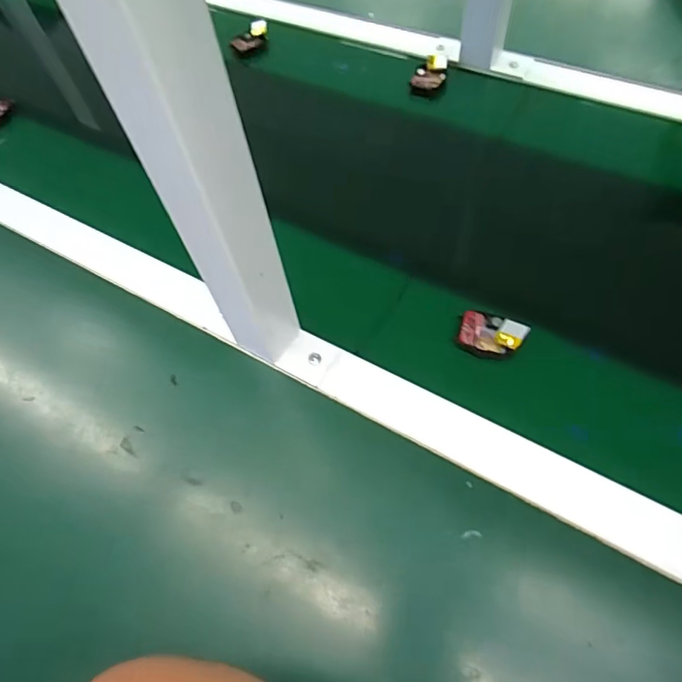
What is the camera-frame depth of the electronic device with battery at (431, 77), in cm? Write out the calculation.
Opposite edges: (430, 54), (430, 97)
Actual size across the line of sight ≈ 5.0 cm
Size in pixels = 97 - 54 = 43 px
Focal length ≈ 500 px
Distance from the camera = focal length · actual size / size in pixels = 500 · 5.0 / 43 = 58.1 cm
